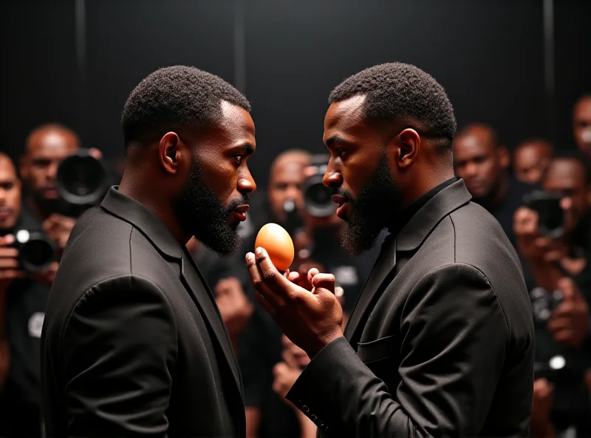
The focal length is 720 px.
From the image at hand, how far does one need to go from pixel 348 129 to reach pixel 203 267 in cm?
210

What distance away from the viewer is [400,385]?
4.26ft

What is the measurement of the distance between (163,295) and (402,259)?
1.72 feet

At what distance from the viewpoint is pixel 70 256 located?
1332 mm

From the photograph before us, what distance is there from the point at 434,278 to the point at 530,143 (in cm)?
298

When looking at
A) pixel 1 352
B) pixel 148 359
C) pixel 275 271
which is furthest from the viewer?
pixel 1 352

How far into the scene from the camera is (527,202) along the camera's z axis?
3.60 meters

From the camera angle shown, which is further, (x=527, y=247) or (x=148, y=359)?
(x=527, y=247)

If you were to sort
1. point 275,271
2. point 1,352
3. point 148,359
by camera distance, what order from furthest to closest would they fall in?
point 1,352
point 275,271
point 148,359

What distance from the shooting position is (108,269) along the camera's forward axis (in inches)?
47.8

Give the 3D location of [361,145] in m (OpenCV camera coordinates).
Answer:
(0.14, -0.16, 1.54)

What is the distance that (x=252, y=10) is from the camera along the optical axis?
3842 millimetres

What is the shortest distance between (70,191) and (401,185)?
6.50 feet

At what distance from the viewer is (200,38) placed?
381 cm

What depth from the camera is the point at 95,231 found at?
1350 mm

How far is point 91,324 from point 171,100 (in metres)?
0.49

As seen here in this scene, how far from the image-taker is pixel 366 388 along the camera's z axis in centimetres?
131

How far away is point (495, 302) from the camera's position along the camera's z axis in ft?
4.19

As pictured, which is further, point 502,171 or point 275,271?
point 502,171

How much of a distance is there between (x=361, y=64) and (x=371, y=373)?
2.74 m

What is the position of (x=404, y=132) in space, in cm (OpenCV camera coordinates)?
(23, -18, 149)

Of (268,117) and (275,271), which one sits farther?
(268,117)

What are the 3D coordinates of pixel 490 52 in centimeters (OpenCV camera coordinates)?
(106, -90, 390)
